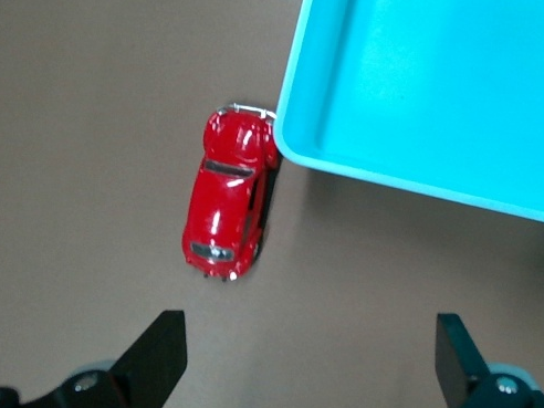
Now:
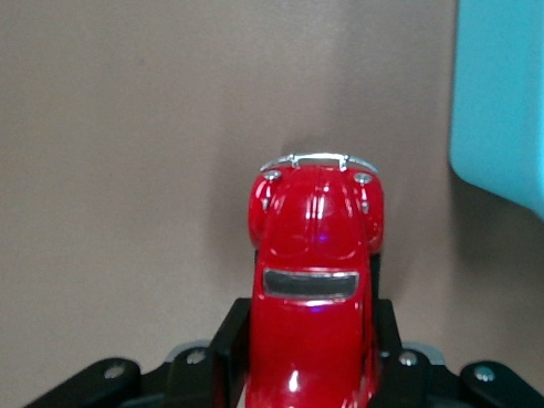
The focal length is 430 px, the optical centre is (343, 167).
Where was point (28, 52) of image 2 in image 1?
[66, 26]
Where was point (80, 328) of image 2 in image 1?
[66, 201]
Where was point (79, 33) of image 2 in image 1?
[99, 20]
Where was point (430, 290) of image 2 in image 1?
[286, 217]
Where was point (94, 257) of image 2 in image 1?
[83, 158]
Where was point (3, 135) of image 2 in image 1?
[41, 74]
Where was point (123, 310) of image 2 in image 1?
[94, 194]
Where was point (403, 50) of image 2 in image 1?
hidden
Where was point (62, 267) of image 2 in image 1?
[62, 161]
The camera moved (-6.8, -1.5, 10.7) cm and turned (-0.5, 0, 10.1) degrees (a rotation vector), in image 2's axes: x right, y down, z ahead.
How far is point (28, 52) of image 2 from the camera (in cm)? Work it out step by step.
In image 1: (66, 26)
Lens distortion: small
Corrected for the turn = (66, 26) rotated by (0.5, 0, -10.1) degrees = (45, 73)
Parallax in y = 73 − 52 = 21 px
Pixels from centre = 73 − 167 = -94 px
Depth = (focal length × move down − pixels from centre × move ahead) / parallax = (430 × (-1.5) − (-94) × 10.7) / 21 = (-645 − (-1005.8)) / 21 = 360.8 / 21 = 17.2 cm
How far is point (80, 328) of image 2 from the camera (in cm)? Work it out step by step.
In image 1: (66, 201)
Lens distortion: small
Corrected for the turn = (66, 201) rotated by (0.5, 0, -10.1) degrees = (76, 245)
Parallax in y = 245 − 328 = -83 px
Pixels from centre = 245 − 167 = 78 px
Depth = (focal length × move down − pixels from centre × move ahead) / parallax = (430 × (-1.5) − 78 × 10.7) / (-83) = (-645 − 834.6) / (-83) = -1479.6 / (-83) = 17.8 cm
